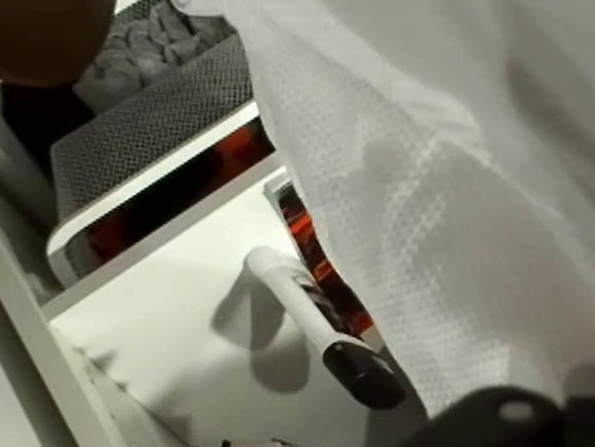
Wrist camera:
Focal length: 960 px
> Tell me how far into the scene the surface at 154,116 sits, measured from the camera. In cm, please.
Somewhere near 78.4 cm.
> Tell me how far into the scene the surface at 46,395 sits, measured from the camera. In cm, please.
Somewhere near 63.1 cm.
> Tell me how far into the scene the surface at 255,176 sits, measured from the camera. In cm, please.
Somewhere near 68.1 cm.
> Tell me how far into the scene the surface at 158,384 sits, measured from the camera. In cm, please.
Somewhere near 74.8 cm.
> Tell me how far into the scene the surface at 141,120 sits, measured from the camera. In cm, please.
Somewhere near 78.5 cm.
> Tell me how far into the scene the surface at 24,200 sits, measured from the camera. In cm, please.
Somewhere near 83.7 cm.
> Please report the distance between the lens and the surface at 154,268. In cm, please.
Its depth is about 67.8 cm.
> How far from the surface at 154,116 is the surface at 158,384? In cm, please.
Around 20.5 cm, point to point.
